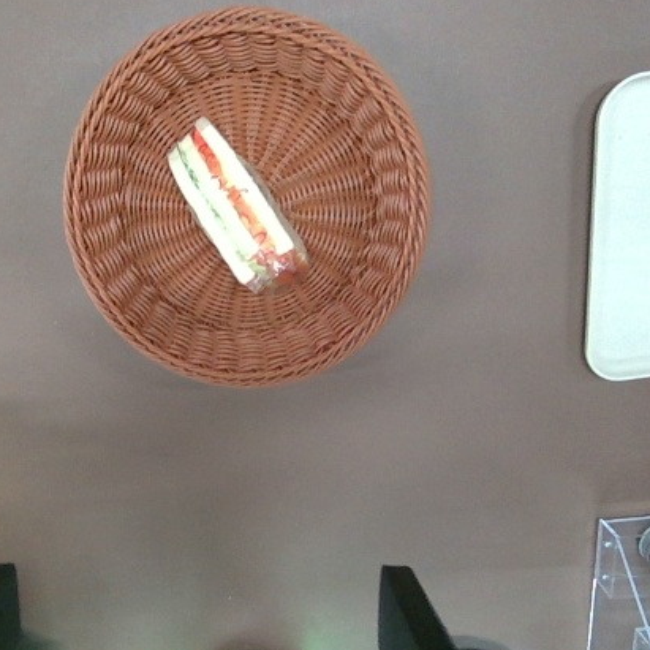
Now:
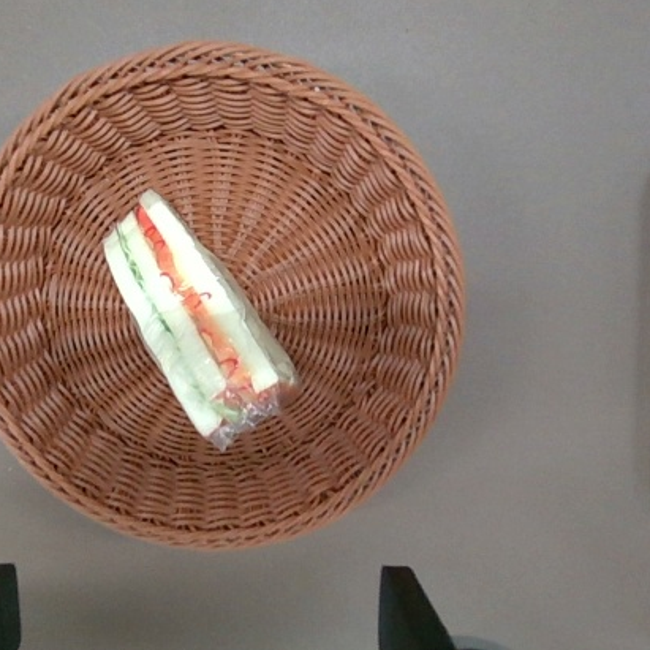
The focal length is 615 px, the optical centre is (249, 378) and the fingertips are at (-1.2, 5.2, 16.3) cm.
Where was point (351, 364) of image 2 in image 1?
[349, 252]
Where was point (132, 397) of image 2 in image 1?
[185, 276]
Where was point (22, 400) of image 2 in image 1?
[108, 275]
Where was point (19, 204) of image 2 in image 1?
[108, 128]
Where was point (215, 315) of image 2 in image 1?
[251, 204]
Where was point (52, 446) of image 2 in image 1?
[129, 309]
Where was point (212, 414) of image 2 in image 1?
[248, 270]
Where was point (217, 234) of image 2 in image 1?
[250, 151]
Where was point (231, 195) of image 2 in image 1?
[261, 121]
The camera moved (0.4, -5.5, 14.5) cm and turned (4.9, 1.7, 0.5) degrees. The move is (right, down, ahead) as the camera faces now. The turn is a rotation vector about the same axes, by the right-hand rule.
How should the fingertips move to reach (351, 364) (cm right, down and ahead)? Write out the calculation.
Match in image 1: (349, 252)
Lens distortion: small
With the camera's turn undone = (349, 252) rotated by (-4.9, -1.7, -0.5) degrees = (328, 306)
Shift in y = 306 - 364 = -58 px
Pixels from centre = 306 - 378 = -72 px
Depth = (focal length * move down - pixels from centre * move ahead) / shift = (615 * (-5.5) - (-72) * 14.5) / (-58) = (-3382.5 - (-1044)) / (-58) = -2338.5 / (-58) = 40.3 cm
Right of the camera = (x - centre x) * depth / focal length = (351 - 249) * 40.3 / 615 = 6.7 cm
Down from the camera = (y - centre y) * depth / focal length = (364 - 378) * 40.3 / 615 = -0.9 cm
Offset = (right, down, depth) - fingertips = (6.7, -0.9, 40.3) - (-1.2, 5.2, 16.3) = (7.9, -6.1, 24.0) cm
Would the fingertips close on that exact spot? no
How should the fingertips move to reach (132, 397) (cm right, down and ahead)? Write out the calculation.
Match in image 1: (185, 276)
Lens distortion: small
With the camera's turn undone = (185, 276) rotated by (-4.9, -1.7, -0.5) degrees = (167, 330)
Shift in y = 330 - 397 = -67 px
Pixels from centre = 330 - 378 = -48 px
Depth = (focal length * move down - pixels from centre * move ahead) / shift = (615 * (-5.5) - (-48) * 14.5) / (-67) = (-3382.5 - (-696)) / (-67) = -2686.5 / (-67) = 40.1 cm
Right of the camera = (x - centre x) * depth / focal length = (132 - 249) * 40.1 / 615 = -7.6 cm
Down from the camera = (y - centre y) * depth / focal length = (397 - 378) * 40.1 / 615 = 1.2 cm
Offset = (right, down, depth) - fingertips = (-7.6, 1.2, 40.1) - (-1.2, 5.2, 16.3) = (-6.4, -4.0, 23.8) cm
Would the fingertips close on that exact spot? no
